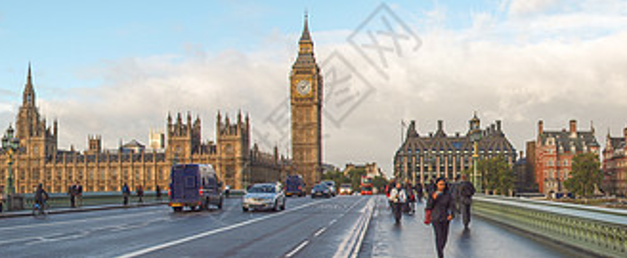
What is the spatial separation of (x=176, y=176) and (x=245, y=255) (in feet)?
99.6

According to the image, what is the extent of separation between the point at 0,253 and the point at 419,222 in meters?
20.3

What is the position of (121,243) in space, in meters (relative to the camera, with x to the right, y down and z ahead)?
(-5.27, 3.14, 21.66)

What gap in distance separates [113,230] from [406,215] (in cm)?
1882

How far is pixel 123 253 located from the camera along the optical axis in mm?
18529

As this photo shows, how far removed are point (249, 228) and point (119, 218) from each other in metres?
11.9

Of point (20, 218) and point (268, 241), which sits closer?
point (268, 241)

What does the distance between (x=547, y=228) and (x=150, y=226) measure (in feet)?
49.5

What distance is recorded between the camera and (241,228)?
95.7 ft

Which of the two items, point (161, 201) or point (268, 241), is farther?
point (161, 201)

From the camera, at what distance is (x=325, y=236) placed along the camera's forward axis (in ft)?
84.0

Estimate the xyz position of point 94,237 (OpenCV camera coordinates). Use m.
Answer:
(-6.68, 3.32, 24.09)

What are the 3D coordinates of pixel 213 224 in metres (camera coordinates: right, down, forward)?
(-4.09, 3.88, 32.13)

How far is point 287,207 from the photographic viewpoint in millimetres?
57671

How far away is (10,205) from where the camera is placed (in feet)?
150

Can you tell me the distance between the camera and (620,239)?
16311 millimetres

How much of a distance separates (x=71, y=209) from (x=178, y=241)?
31.7 meters

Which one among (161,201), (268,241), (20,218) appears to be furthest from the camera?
(161,201)

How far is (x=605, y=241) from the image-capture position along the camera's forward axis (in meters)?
17.4

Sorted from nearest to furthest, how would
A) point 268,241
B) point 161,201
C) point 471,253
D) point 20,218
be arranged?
point 471,253
point 268,241
point 20,218
point 161,201

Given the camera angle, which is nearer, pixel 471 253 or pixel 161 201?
pixel 471 253

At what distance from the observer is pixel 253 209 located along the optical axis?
45458mm

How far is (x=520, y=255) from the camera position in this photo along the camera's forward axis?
61.0 ft
